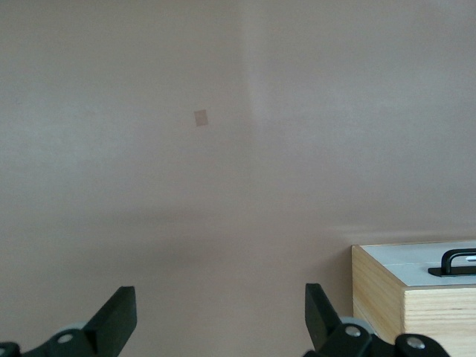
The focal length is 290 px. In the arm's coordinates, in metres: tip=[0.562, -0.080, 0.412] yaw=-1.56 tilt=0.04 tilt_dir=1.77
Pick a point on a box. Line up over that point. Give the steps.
Box: pixel (399, 297)
Spot straight below the gripper: (243, 192)
Gap right in the image ≈ 0.217 m
Gap up in the image ≈ -0.123 m
Image right, in the arm's axes = (cos(yaw), sin(yaw)) = (cos(-1.56), sin(-1.56)) = (0.011, -1.000)
Image up, in the arm's axes = (-sin(yaw), cos(yaw)) = (1.000, 0.011)
Move = gap right × image right + gap up × image up = 0.217 × (0.011, -1.000) + (-0.123) × (1.000, 0.011) = (-0.121, -0.218) m
Target = tip + move = (0.562, -0.080) + (-0.121, -0.218) = (0.441, -0.298) m
Length of the move = √((-0.121)² + (-0.218)²) = 0.249 m
Lined up before moving (within 0.02 m)? 0.249 ≥ 0.02, so no
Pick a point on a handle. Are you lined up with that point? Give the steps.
Handle: pixel (447, 271)
Spot straight below the gripper: (243, 192)
Gap right in the image ≈ 0.299 m
Gap up in the image ≈ -0.096 m
Image right, in the arm's axes = (cos(yaw), sin(yaw)) = (cos(-1.56), sin(-1.56)) = (0.011, -1.000)
Image up, in the arm's axes = (-sin(yaw), cos(yaw)) = (1.000, 0.011)
Move = gap right × image right + gap up × image up = 0.299 × (0.011, -1.000) + (-0.096) × (1.000, 0.011) = (-0.093, -0.300) m
Target = tip + move = (0.562, -0.080) + (-0.093, -0.300) = (0.469, -0.380) m
Length of the move = √((-0.093)² + (-0.300)²) = 0.314 m
Lined up (within 0.02 m)? 0.314 ≥ 0.02, so no
